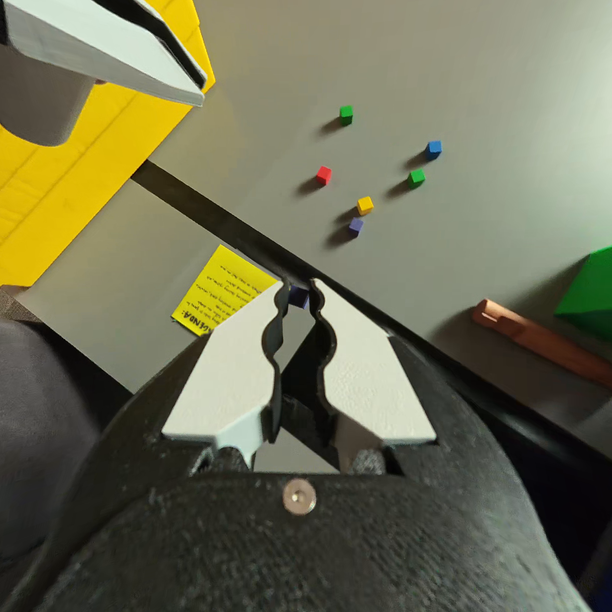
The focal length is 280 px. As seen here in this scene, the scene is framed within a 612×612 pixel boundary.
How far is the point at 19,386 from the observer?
0.718 ft

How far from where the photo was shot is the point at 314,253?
0.242m

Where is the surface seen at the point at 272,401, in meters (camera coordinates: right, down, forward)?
(-0.009, 0.025, 0.071)

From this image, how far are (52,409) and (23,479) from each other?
0.050 m

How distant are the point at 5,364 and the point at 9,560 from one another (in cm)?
13.8

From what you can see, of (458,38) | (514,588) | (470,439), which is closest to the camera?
(514,588)

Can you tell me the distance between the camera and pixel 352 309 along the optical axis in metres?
0.108

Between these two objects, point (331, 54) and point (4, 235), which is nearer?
point (4, 235)

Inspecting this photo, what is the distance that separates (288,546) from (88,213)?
0.310 metres

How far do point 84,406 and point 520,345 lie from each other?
379 mm

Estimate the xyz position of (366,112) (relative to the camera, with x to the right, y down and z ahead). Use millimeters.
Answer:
(55, -177, 254)

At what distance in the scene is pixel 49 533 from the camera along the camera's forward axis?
21.3 centimetres

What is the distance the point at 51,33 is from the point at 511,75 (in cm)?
33.0

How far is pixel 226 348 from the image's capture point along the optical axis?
0.088 m

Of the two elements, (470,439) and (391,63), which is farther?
(391,63)

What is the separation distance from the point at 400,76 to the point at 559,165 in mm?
157

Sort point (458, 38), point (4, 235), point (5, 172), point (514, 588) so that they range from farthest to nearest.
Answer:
point (458, 38) > point (4, 235) > point (5, 172) > point (514, 588)

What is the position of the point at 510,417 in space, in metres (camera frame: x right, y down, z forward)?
(0.157, 0.086, 0.216)

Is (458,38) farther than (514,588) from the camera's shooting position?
Yes

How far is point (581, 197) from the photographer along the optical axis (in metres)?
0.231

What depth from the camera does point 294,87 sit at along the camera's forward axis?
0.858ft

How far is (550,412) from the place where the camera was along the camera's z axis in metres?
0.214

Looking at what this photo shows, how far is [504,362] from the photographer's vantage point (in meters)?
0.221
